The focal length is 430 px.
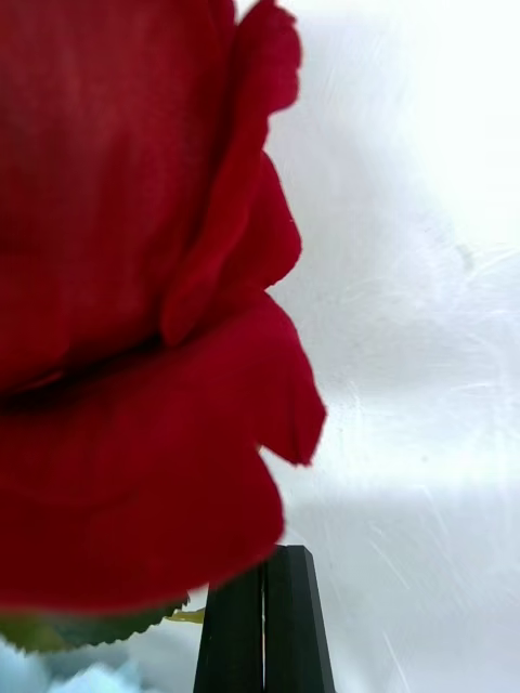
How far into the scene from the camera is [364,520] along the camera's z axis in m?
0.122

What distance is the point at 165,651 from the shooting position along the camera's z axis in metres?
0.141

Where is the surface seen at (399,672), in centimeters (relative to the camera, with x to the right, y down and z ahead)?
(4.9, 11.0, 14.2)

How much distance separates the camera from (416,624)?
0.135 metres

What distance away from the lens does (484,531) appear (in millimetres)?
122

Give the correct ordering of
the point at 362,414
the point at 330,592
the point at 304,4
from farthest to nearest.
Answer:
1. the point at 330,592
2. the point at 362,414
3. the point at 304,4

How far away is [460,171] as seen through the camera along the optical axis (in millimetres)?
92

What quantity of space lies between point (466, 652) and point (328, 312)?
0.410 feet

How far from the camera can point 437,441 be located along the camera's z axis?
11.3 centimetres

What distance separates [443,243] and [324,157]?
0.033m

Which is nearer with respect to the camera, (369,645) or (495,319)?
(495,319)

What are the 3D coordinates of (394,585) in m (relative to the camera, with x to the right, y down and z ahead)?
(0.043, 0.073, 0.130)

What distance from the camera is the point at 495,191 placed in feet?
0.306

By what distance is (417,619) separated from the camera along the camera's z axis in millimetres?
134

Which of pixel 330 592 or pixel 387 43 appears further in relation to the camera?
pixel 330 592

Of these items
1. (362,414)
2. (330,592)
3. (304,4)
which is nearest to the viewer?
(304,4)

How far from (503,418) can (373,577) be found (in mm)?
62

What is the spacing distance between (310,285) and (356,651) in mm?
123

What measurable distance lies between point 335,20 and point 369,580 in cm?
14.6

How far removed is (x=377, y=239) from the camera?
0.319 feet

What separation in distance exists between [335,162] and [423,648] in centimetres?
15.1

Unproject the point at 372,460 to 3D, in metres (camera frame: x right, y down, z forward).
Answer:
(0.032, 0.031, 0.116)

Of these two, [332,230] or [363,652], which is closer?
[332,230]
